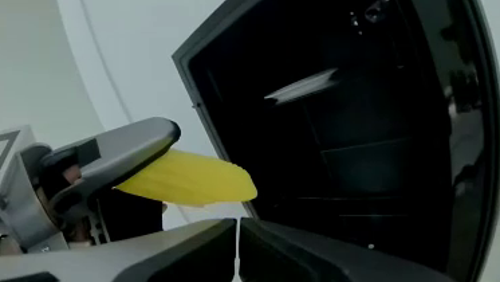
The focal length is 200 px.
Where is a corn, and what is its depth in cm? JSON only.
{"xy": [184, 177], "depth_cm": 15.0}
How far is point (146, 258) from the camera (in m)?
0.06
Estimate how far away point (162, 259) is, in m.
0.06
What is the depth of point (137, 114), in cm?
70.1
